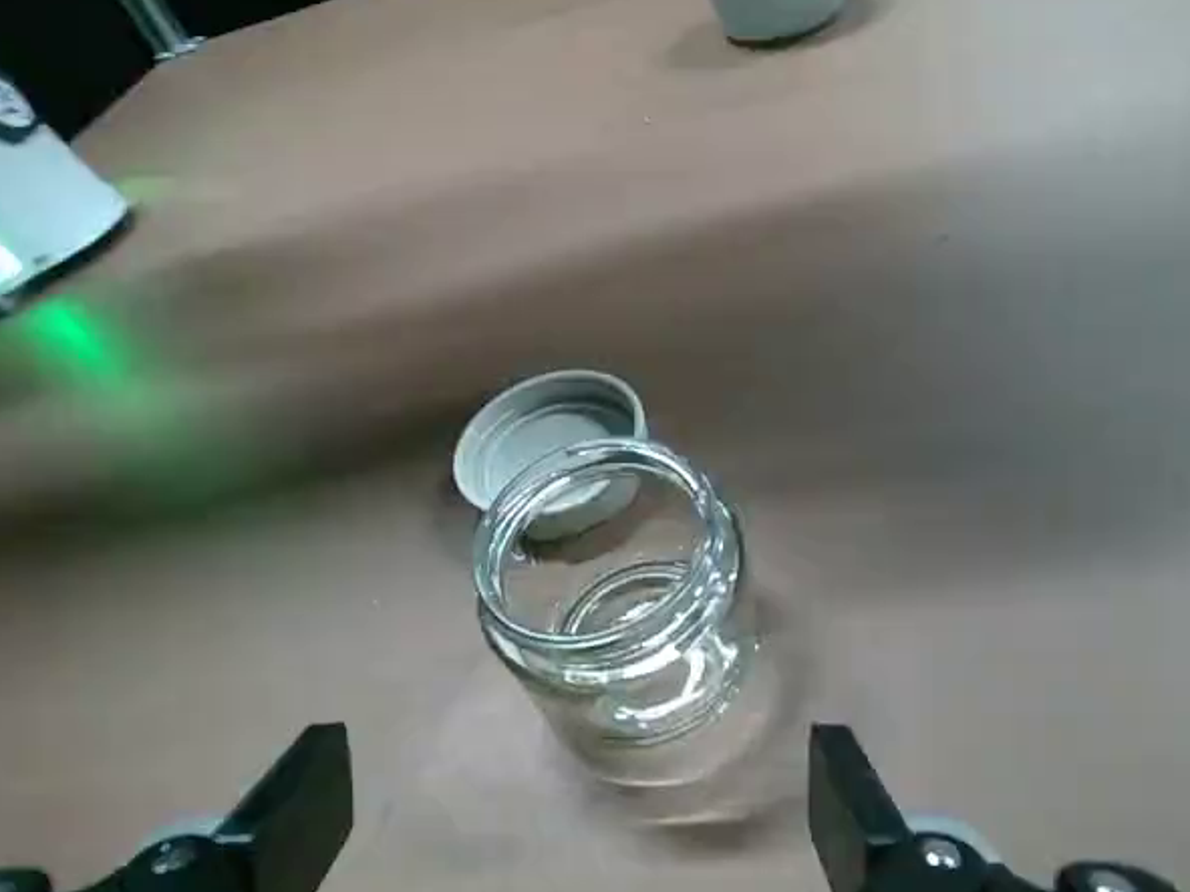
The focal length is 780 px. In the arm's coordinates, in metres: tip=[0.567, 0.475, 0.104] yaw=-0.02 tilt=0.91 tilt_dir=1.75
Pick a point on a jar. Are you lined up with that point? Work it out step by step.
Jar: pixel (592, 657)
Spot straight below the gripper: (686, 878)
Gap right in the image ≈ -0.014 m
Gap up in the image ≈ 0.046 m
Image right, in the arm's axes = (cos(yaw), sin(yaw)) = (cos(-0.02), sin(-0.02)) = (1.000, -0.020)
Image up, in the arm's axes = (-sin(yaw), cos(yaw)) = (0.020, 1.000)
Move = gap right · image right + gap up · image up = -0.014 · (1.000, -0.020) + 0.046 · (0.020, 1.000) = (-0.013, 0.046) m
Target = tip + move = (0.567, 0.475) + (-0.013, 0.046) = (0.554, 0.521) m
Distance to move = √((-0.013)² + 0.046²) = 0.048 m
Lined up (within 0.02 m)? 0.048 ≥ 0.02, so no
